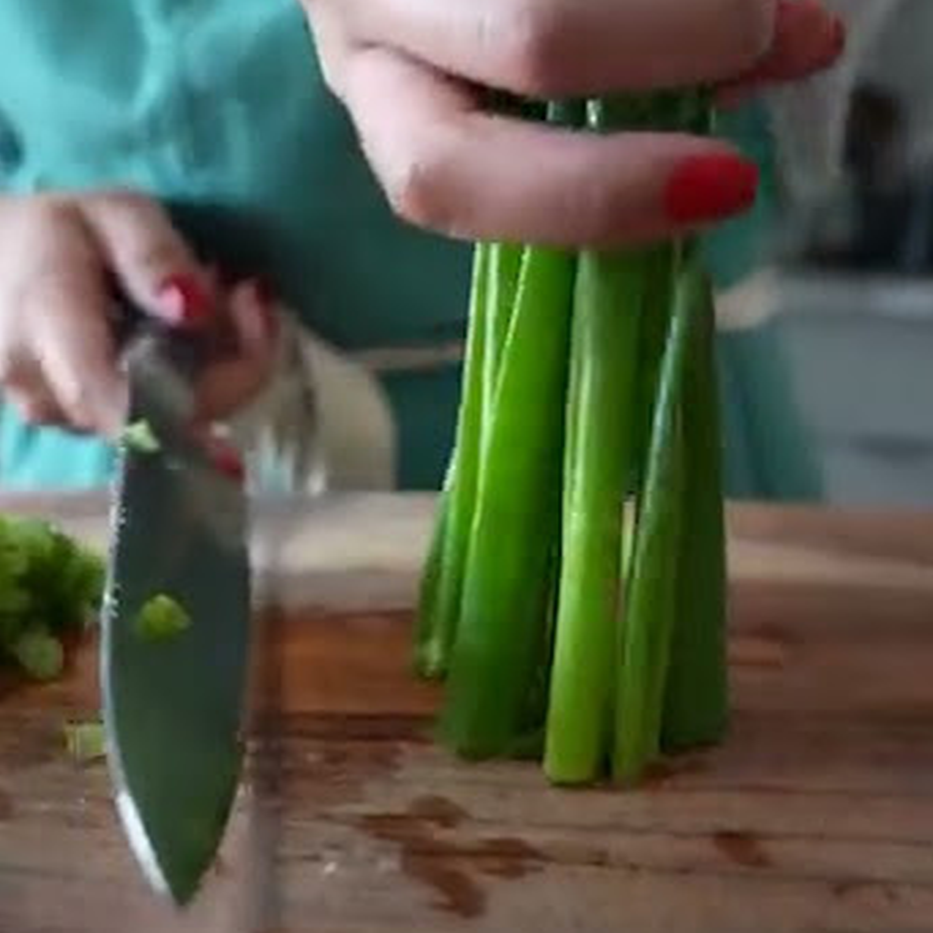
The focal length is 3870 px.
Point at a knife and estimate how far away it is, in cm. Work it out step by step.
Position in the image: (173, 617)
Edge pixels: (167, 328), (178, 901)
Apparent size = sqrt((178 - 167)^2 + (901 - 328)^2) = 573 px
True size ≈ 10.0 cm
Distance from the camera = focal length * true size / apparent size = 3870 * 10.0 / 573 = 67.5 cm
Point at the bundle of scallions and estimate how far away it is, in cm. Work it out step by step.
Position in the image: (587, 500)
Edge pixels: (563, 778), (612, 99)
Apparent size = sqrt((612 - 563)^2 + (778 - 99)^2) = 681 px
True size ≈ 11.6 cm
Distance from the camera = focal length * true size / apparent size = 3870 * 11.6 / 681 = 65.9 cm
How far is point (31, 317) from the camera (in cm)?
83.9
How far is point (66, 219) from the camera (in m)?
0.849
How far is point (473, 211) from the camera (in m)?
0.617
